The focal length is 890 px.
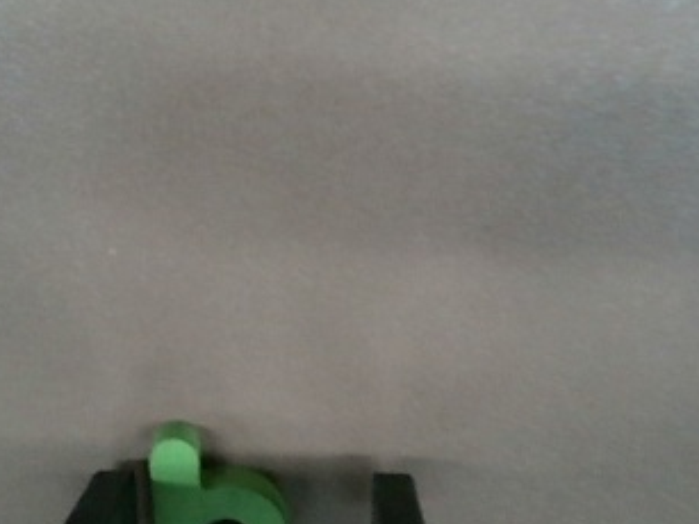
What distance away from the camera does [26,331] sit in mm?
152

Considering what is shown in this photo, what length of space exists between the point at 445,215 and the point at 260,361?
0.041 metres

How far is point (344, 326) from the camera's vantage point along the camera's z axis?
0.516ft

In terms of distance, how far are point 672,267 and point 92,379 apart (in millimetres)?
105

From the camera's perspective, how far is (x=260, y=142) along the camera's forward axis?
149mm

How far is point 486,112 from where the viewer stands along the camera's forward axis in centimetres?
15.1

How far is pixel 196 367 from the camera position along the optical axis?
0.156m

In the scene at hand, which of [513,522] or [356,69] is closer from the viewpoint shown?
[356,69]

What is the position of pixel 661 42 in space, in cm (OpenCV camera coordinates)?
(5.3, -3.8, 15.1)

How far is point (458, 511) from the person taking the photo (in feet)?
0.547

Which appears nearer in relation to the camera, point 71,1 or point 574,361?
point 71,1

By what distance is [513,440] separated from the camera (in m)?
0.165

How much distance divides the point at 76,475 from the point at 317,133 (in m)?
0.075

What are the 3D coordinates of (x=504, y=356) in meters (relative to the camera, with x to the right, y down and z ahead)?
(0.028, 0.017, 0.161)

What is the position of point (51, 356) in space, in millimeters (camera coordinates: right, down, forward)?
(-52, 17, 153)

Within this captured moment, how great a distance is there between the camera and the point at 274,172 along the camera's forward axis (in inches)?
5.91

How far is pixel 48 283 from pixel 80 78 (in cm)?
3.6

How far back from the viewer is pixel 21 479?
6.21 inches

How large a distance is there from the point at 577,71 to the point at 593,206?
24mm

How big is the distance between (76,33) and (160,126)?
0.067ft
